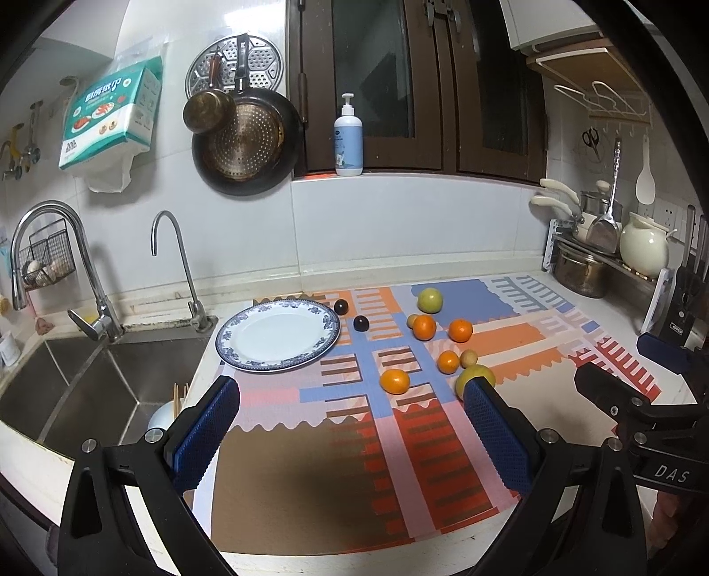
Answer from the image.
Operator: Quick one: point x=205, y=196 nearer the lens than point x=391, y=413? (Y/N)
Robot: N
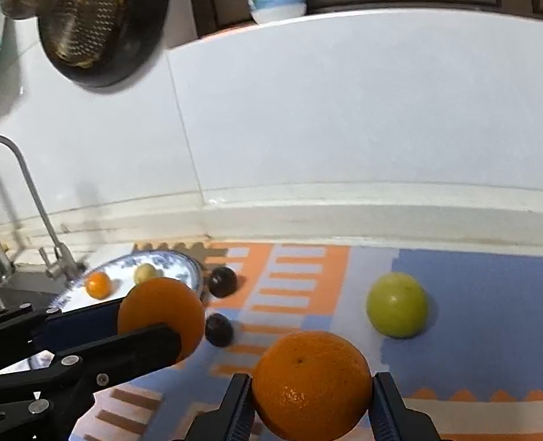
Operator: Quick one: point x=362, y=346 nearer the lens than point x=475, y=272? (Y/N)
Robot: Y
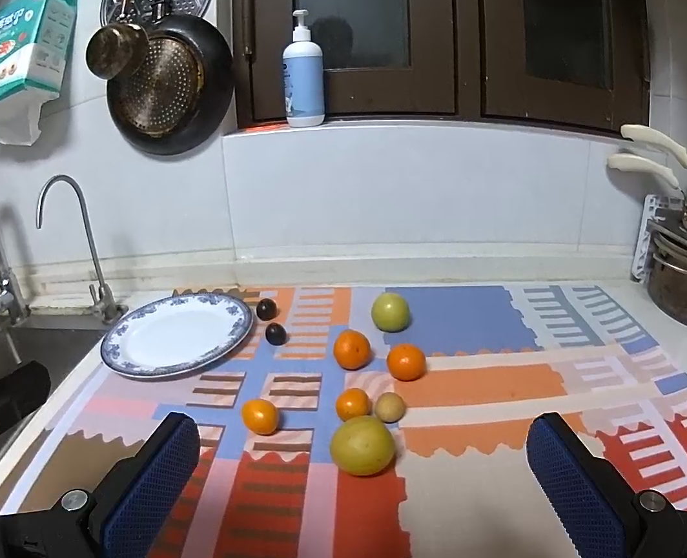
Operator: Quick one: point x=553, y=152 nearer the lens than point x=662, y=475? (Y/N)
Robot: N
